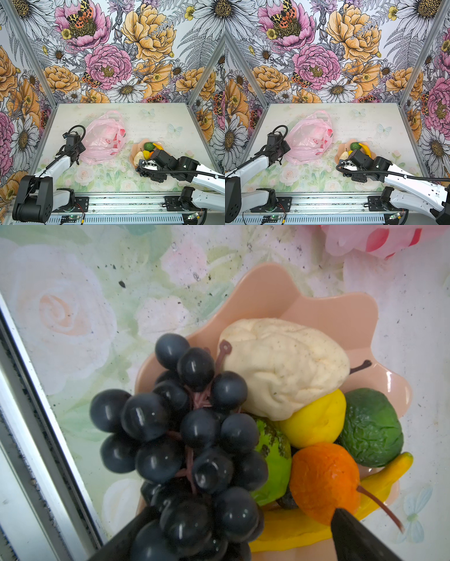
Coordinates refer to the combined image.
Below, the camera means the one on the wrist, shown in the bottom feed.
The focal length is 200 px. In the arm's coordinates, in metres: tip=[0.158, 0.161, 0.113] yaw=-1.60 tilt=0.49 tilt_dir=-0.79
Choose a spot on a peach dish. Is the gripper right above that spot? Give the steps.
Peach dish: at (332, 309)
Where the gripper would land: (204, 450)
Error right in the picture ≈ 0.101 m
Error up in the picture ≈ 0.119 m
Picture right, in the arm's axes = (cos(yaw), sin(yaw)) = (cos(-1.60), sin(-1.60)) = (-0.029, -1.000)
Picture up, in the arm's axes = (-sin(yaw), cos(yaw)) = (1.000, -0.029)
Move = error right × picture right + error up × picture up = 0.101 × (-0.029, -1.000) + 0.119 × (1.000, -0.029) = (0.116, -0.104) m
Target = tip + move = (0.158, 0.161) + (0.116, -0.104) = (0.274, 0.057) m
Distance to move = √(0.116² + (-0.104)²) = 0.156 m
Lined up (within 0.02 m)? 0.156 ≥ 0.02, so no
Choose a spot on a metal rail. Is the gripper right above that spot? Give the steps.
Metal rail: at (30, 411)
Where the gripper would land: (204, 450)
Error right in the picture ≈ -0.125 m
Error up in the picture ≈ 0.042 m
Picture right, in the arm's axes = (cos(yaw), sin(yaw)) = (cos(-1.60), sin(-1.60)) = (-0.029, -1.000)
Picture up, in the arm's axes = (-sin(yaw), cos(yaw)) = (1.000, -0.029)
Move = error right × picture right + error up × picture up = -0.125 × (-0.029, -1.000) + 0.042 × (1.000, -0.029) = (0.046, 0.124) m
Target = tip + move = (0.158, 0.161) + (0.046, 0.124) = (0.204, 0.285) m
Distance to move = √(0.046² + 0.124²) = 0.132 m
Lined up (within 0.02 m)? 0.132 ≥ 0.02, so no
